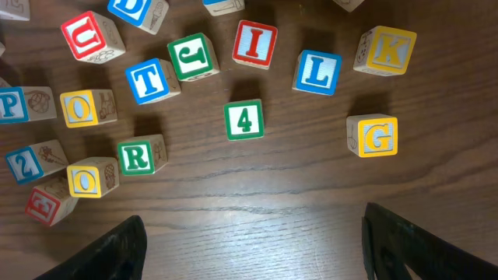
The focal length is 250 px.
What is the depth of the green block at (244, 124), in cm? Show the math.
Real size ≈ 3.1 cm
Endpoints: (242, 101), (246, 139)
Apparent size = √((246 - 242)² + (139 - 101)²) = 38 px
Depth = focal length · real size / apparent size = 250 · 3.1 / 38 = 20.4 cm
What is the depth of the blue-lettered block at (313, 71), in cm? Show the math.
Real size ≈ 3.2 cm
Endpoints: (296, 68), (337, 76)
Apparent size = √((337 - 296)² + (76 - 68)²) = 42 px
Depth = focal length · real size / apparent size = 250 · 3.2 / 42 = 19.0 cm
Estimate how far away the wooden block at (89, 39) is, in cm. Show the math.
Real size ≈ 4.0 cm
Endpoints: (71, 49), (115, 27)
Apparent size = √((115 - 71)² + (49 - 27)²) = 49 px
Depth = focal length · real size / apparent size = 250 · 4.0 / 49 = 20.4 cm
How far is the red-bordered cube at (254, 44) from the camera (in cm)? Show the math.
Real size ≈ 3.2 cm
Endpoints: (250, 65), (259, 23)
Apparent size = √((259 - 250)² + (65 - 23)²) = 43 px
Depth = focal length · real size / apparent size = 250 · 3.2 / 43 = 18.6 cm
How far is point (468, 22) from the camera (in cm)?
20.5
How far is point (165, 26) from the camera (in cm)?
22.3
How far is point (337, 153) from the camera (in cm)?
23.3
